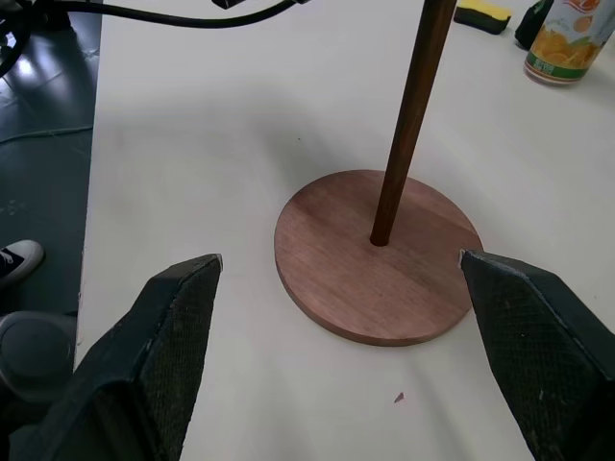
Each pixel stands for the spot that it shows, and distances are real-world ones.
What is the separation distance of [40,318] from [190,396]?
0.38m

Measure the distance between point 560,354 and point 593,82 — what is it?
505 millimetres

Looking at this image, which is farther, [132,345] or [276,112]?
[276,112]

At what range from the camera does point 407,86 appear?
0.17 meters

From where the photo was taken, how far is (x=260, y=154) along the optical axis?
31.9 cm

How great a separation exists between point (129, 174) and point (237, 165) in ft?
0.28

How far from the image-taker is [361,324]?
213 mm

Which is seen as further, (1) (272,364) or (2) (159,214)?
(2) (159,214)

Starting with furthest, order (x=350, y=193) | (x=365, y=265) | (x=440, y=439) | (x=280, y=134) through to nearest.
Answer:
1. (x=280, y=134)
2. (x=350, y=193)
3. (x=365, y=265)
4. (x=440, y=439)

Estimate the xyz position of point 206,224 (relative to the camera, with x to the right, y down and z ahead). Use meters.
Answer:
(-0.068, -0.004, 0.267)

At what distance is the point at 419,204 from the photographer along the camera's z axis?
27.5 cm

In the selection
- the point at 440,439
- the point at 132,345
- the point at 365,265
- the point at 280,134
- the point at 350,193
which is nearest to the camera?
the point at 132,345

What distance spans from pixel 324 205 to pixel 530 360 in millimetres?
205

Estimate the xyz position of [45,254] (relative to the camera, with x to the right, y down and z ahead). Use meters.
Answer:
(-0.781, 0.072, 1.143)

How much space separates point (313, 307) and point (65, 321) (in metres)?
0.31

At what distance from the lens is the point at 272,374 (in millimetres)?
203

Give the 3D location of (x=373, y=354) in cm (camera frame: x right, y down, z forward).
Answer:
(4.0, 7.0, 21.2)

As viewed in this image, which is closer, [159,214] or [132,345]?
[132,345]

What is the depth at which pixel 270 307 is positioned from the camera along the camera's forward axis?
22.8 cm

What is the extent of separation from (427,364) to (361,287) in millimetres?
55

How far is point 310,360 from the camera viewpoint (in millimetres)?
208

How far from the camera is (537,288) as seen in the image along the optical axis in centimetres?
7.2

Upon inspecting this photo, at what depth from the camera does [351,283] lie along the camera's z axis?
9.03 inches
